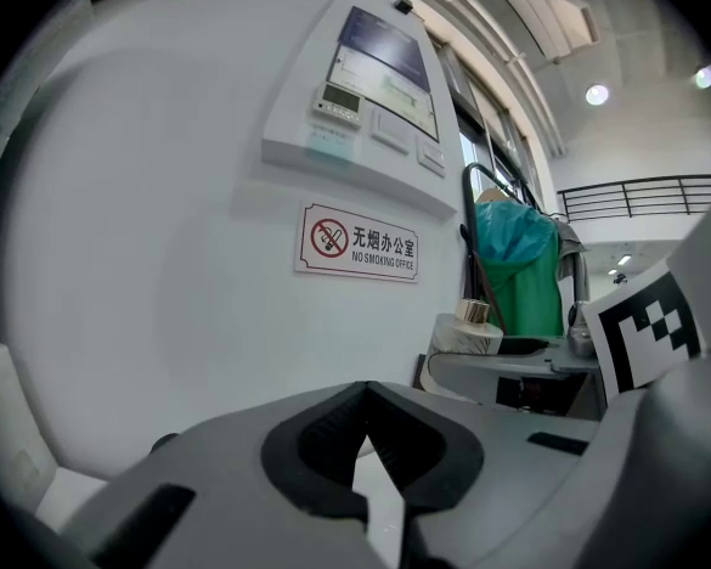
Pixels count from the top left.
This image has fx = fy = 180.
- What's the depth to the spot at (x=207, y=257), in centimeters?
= 21.5
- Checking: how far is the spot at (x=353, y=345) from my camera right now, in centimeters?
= 30.9
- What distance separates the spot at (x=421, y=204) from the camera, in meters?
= 0.381
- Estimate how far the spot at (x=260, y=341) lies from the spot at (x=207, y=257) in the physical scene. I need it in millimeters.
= 140
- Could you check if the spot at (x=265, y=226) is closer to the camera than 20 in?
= yes
